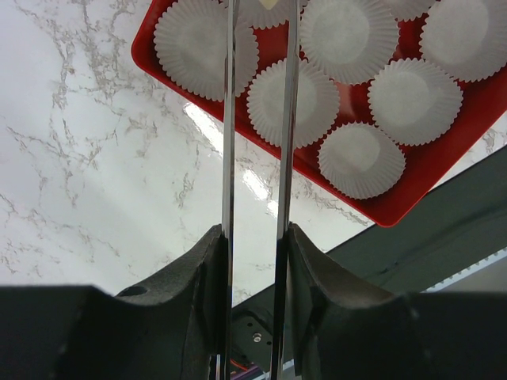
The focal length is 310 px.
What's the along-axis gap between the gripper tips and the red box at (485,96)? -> 5.4 inches.
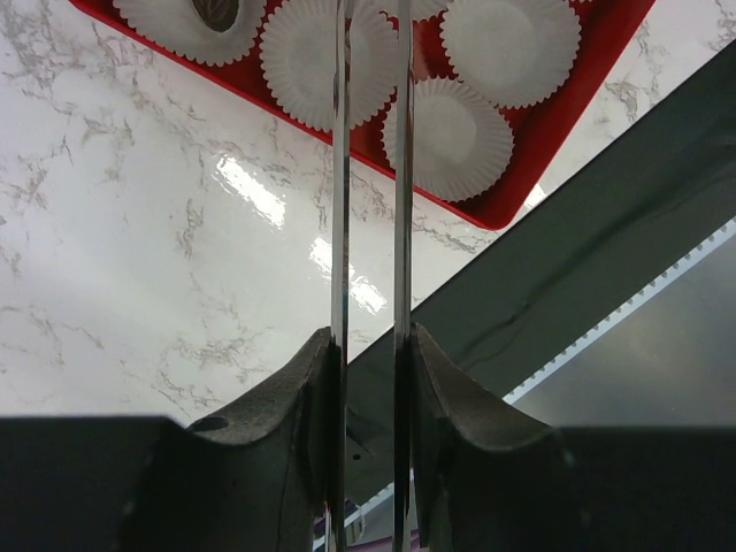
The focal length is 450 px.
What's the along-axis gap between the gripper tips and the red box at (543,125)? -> 6.2 inches.
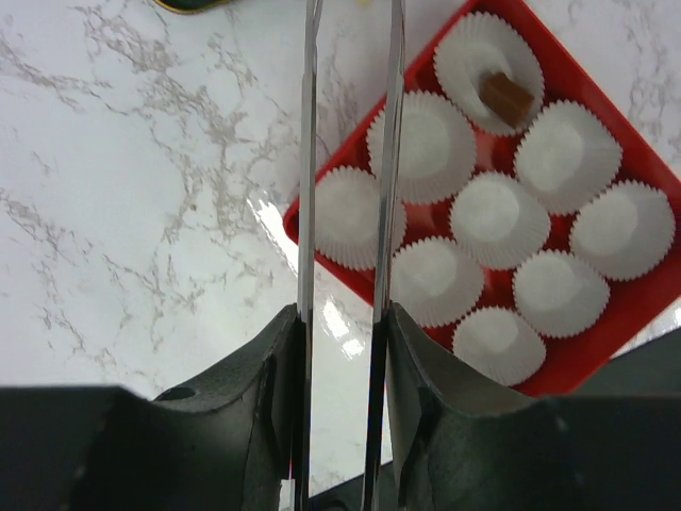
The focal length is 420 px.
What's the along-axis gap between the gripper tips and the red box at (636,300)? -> 3.7 inches.
